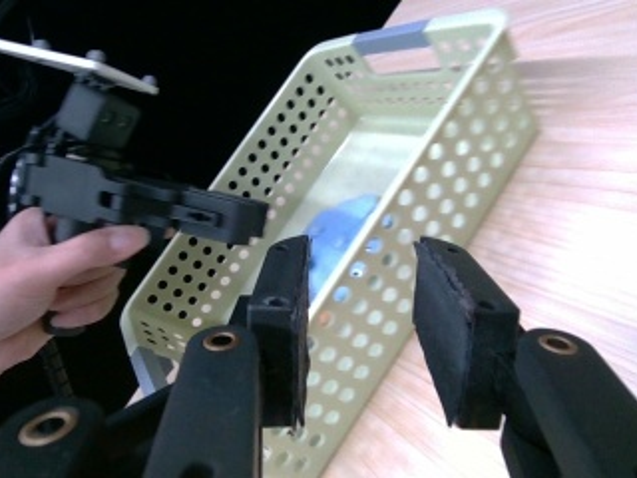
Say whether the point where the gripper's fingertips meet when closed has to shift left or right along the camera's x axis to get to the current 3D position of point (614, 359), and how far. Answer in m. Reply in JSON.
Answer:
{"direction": "right", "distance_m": 0.120}

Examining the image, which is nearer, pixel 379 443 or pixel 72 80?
pixel 379 443

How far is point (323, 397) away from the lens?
23.3cm

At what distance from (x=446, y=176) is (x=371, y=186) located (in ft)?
0.422

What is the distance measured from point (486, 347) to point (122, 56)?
94.0 cm

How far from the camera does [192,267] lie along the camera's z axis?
37.6cm

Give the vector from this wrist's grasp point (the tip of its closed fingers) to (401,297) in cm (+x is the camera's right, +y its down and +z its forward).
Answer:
(3.8, 2.7, 13.3)

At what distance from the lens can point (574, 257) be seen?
222 millimetres

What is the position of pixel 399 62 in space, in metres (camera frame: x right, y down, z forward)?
(0.083, -0.181, 0.444)

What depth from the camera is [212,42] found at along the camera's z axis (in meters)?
0.894

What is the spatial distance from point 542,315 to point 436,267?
0.160 meters

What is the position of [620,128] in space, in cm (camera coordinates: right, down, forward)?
(17.0, -6.3, 24.2)

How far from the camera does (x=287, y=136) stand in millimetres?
393

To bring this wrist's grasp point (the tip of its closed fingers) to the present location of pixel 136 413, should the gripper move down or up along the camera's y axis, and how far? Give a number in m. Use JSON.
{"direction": "down", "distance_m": 0.019}

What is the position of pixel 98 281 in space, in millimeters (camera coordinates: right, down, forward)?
(-138, 27, 271)

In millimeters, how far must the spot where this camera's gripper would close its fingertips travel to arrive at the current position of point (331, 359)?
129

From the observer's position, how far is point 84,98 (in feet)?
0.804

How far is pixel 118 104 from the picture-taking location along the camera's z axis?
26.0cm

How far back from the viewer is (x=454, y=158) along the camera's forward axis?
0.777 feet

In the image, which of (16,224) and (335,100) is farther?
(335,100)

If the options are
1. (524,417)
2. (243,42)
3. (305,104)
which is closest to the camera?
(524,417)

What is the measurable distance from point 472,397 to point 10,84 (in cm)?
97.1

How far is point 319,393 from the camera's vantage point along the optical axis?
9.07 inches

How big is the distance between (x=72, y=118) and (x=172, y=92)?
0.713m

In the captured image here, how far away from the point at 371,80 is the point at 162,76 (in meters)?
0.658

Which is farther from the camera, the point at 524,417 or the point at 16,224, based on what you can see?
the point at 16,224

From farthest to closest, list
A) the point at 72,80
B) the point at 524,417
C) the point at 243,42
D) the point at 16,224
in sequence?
1. the point at 243,42
2. the point at 72,80
3. the point at 16,224
4. the point at 524,417
